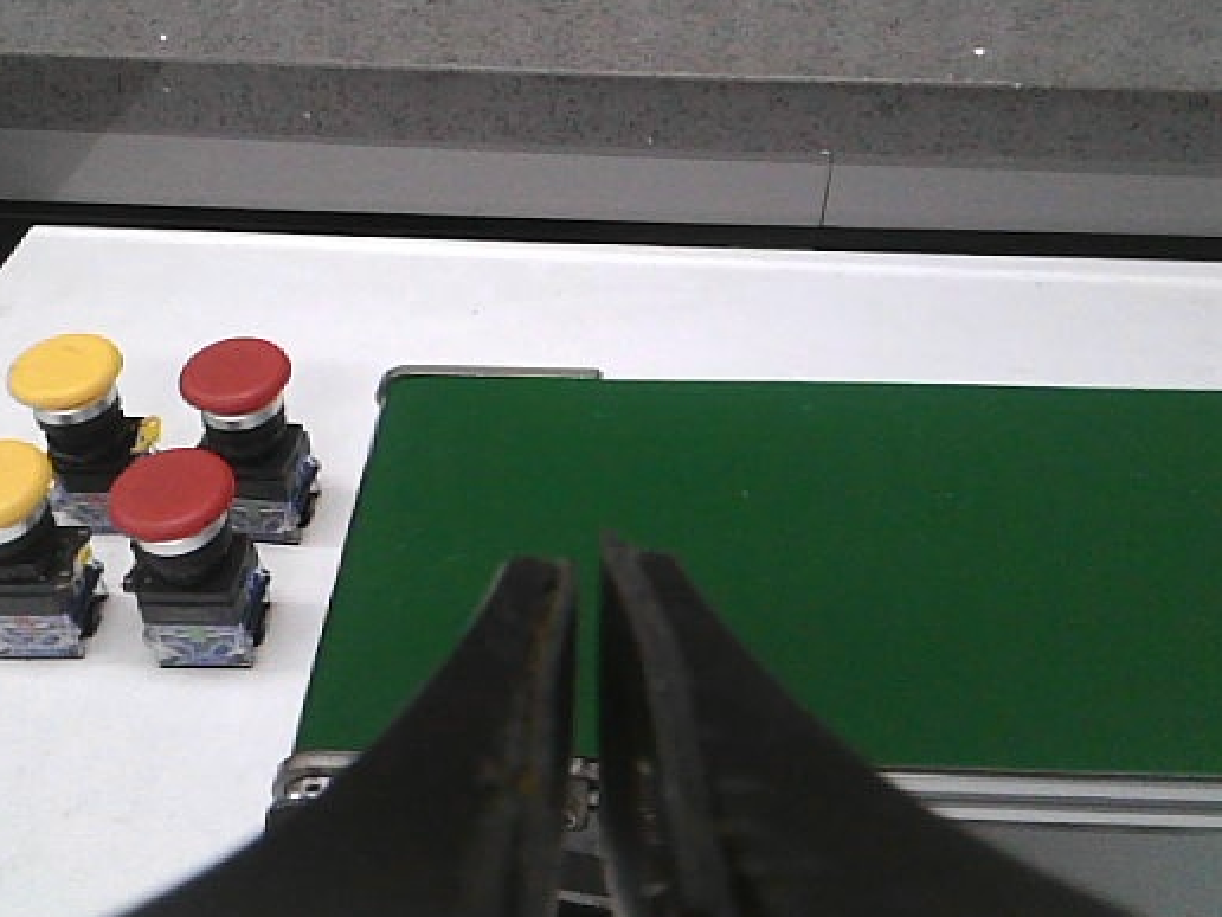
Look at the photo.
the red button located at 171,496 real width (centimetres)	3.7
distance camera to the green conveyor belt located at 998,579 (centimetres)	34.3
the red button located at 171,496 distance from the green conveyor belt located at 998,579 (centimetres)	25.1
